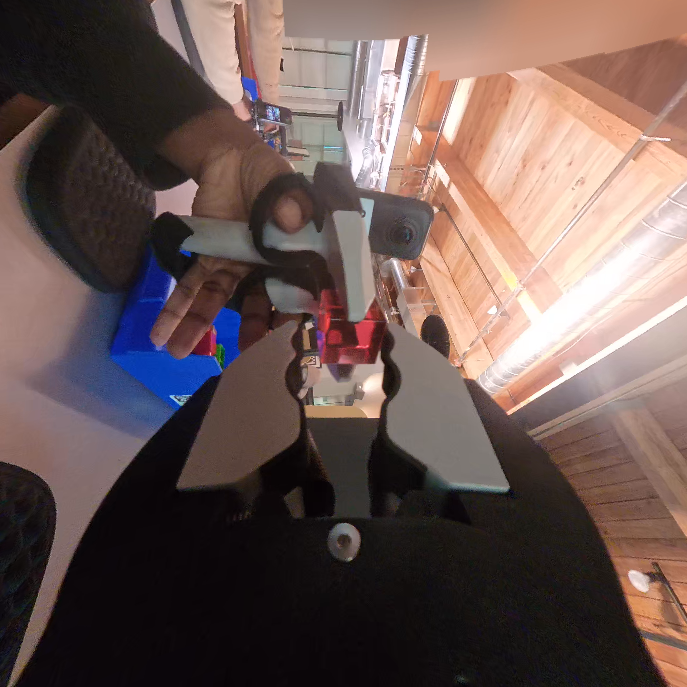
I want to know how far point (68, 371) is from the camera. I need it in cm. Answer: 23.8 centimeters
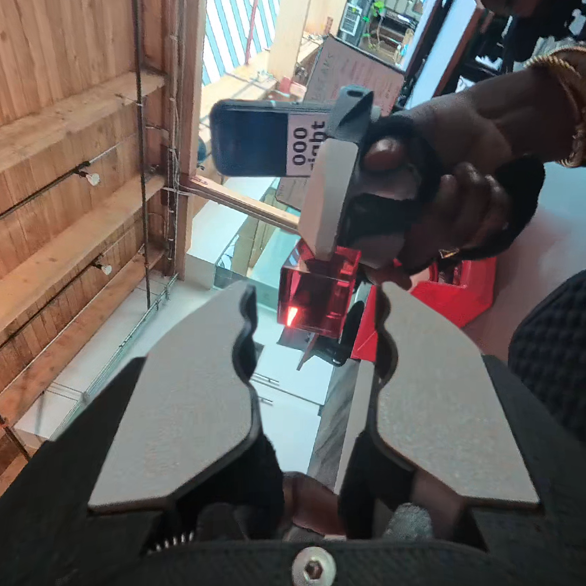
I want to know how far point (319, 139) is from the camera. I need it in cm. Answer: 24.9 centimeters
